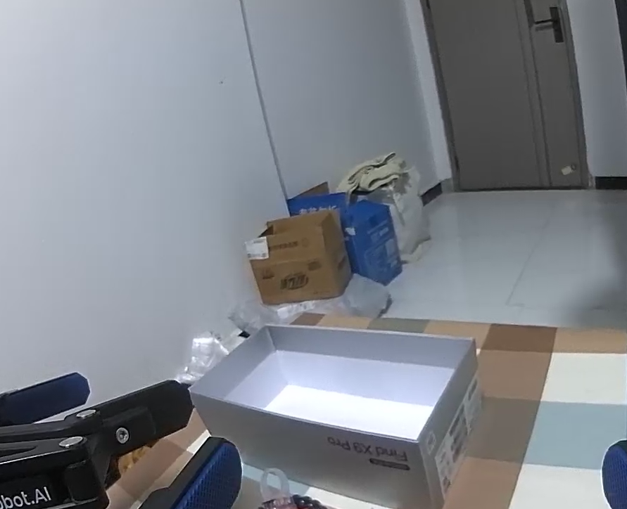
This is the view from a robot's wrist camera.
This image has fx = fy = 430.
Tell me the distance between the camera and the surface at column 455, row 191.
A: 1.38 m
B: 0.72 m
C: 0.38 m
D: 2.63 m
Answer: D
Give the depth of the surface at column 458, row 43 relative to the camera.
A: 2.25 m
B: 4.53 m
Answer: A
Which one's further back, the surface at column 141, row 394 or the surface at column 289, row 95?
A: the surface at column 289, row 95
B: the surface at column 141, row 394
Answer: A
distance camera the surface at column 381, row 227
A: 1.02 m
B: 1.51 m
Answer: B
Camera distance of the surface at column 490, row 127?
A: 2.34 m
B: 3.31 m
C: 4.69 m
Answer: A
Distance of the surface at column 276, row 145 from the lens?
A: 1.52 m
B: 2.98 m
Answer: A
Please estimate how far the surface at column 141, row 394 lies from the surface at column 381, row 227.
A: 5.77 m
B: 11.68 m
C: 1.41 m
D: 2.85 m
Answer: C
